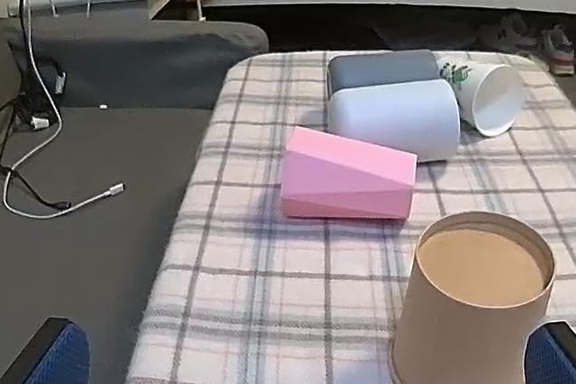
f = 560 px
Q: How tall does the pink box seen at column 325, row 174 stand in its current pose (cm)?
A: 6.0cm
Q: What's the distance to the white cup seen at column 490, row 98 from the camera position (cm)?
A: 52.3cm
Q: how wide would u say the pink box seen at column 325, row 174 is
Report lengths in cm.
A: 5.8cm
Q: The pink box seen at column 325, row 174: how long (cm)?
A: 9.6cm
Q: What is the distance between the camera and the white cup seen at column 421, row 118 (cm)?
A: 45.6cm
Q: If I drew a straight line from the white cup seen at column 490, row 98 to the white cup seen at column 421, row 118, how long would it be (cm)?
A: 11.1cm
